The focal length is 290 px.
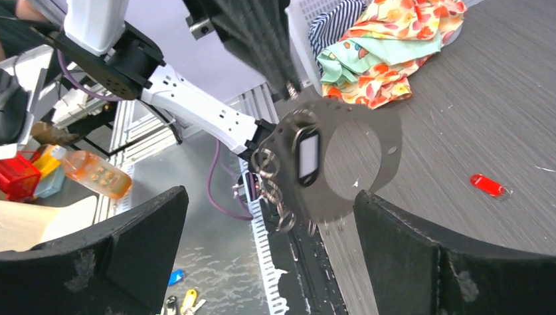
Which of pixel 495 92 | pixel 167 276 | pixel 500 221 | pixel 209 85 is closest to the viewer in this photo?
pixel 167 276

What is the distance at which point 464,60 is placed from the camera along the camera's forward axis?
0.620m

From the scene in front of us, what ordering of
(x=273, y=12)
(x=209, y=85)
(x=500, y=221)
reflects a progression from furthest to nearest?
(x=209, y=85), (x=500, y=221), (x=273, y=12)

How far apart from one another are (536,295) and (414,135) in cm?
56.9

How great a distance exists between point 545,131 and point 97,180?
0.947 metres

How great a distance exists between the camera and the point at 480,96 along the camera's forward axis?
1.843 ft

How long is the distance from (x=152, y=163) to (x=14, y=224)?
1.125 m

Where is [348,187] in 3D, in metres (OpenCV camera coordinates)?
(0.139, 0.058, 0.567)

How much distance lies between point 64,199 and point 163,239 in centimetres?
285.5

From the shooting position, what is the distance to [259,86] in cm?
84.1

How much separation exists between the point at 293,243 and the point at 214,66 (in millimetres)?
504

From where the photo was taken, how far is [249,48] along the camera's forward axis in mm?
188

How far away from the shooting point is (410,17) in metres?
0.596

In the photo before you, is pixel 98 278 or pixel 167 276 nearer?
pixel 98 278

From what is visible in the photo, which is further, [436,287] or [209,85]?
[209,85]

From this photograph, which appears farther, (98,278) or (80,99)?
(80,99)

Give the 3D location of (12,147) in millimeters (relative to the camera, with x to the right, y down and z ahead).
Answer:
(-400, -15, 423)

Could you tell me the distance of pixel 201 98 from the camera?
492 mm

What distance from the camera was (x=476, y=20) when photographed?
0.664 metres

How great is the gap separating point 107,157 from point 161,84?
63.5cm

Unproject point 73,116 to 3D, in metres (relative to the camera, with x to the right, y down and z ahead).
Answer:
(-0.850, -0.170, 1.175)

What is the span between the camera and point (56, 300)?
61mm

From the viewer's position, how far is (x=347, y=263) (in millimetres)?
491
